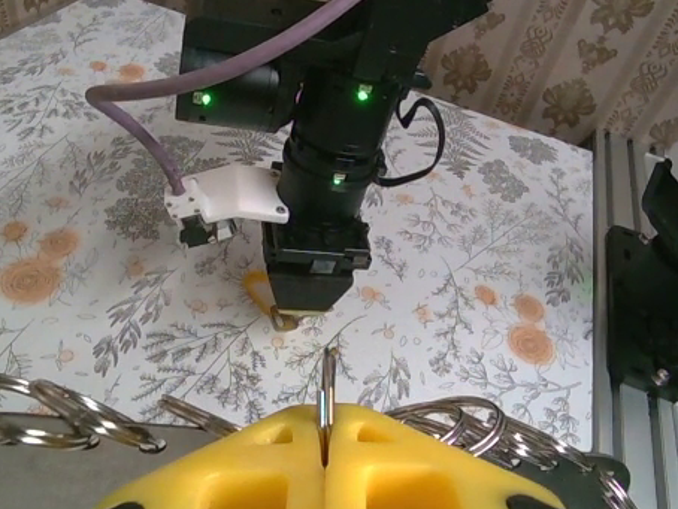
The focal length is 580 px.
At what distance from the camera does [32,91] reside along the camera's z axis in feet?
1.952

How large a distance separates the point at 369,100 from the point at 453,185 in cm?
33.3

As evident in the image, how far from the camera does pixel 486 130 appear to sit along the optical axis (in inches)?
28.19

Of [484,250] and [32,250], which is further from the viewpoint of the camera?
[484,250]

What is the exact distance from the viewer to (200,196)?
1.185 ft

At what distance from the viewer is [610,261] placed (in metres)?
0.575

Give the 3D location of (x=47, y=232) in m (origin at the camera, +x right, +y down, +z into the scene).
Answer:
(-0.241, -0.018, 0.468)

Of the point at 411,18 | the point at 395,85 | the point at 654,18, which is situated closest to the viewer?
the point at 411,18

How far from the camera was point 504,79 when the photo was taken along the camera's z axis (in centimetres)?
76.9

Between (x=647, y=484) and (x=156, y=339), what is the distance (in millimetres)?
361

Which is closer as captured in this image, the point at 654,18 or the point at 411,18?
the point at 411,18

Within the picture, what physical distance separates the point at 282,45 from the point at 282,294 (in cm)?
17.9

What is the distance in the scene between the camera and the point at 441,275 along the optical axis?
526 mm

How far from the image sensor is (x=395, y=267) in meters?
0.520

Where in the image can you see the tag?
(259, 287)

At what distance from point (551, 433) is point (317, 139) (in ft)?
0.912

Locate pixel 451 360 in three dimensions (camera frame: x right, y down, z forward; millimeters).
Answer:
(87, 82, 462)

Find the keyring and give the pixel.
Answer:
[324, 412]

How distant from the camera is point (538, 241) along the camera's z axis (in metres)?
0.585
